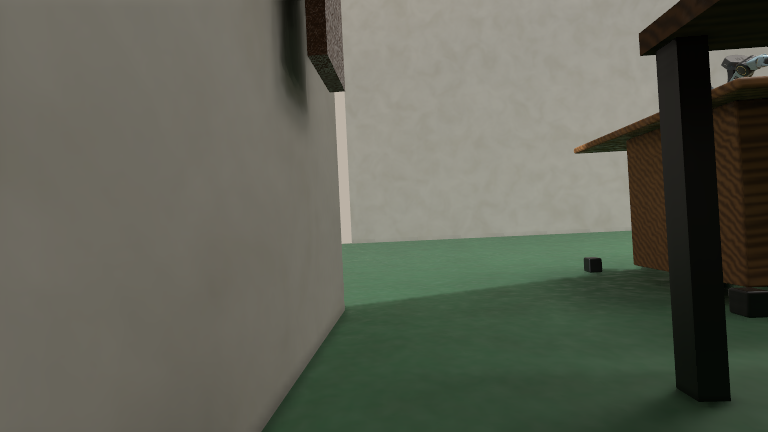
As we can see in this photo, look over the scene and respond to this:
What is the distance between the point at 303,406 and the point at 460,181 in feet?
20.544

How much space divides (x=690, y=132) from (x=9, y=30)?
39.21 inches

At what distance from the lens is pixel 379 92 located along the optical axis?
6.859 meters

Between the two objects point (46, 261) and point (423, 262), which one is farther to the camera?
point (423, 262)

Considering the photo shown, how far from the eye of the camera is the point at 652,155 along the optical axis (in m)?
1.781

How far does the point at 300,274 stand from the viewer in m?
0.989

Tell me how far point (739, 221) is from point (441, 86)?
5973 millimetres

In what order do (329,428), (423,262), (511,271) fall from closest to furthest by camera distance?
(329,428) → (511,271) → (423,262)

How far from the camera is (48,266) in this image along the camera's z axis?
0.980 feet

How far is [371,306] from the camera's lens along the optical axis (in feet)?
5.471

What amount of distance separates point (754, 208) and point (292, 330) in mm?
1637

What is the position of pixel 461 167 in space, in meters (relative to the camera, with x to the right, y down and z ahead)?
(1.427, -0.893, 6.749)

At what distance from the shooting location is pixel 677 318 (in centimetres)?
76.3

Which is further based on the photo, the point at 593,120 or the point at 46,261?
the point at 593,120

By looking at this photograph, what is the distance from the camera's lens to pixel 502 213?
6.694 meters

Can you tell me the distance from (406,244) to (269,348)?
511.1 centimetres

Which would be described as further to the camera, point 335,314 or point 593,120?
point 593,120

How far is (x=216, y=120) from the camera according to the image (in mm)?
582

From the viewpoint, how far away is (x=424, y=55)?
22.360 ft

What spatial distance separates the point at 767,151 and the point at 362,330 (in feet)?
5.203

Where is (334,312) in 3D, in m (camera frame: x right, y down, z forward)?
(-0.189, 0.369, 1.401)

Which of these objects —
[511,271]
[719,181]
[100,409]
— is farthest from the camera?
[511,271]

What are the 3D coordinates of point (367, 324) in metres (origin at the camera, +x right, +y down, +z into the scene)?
(-0.062, 0.408, 1.377)
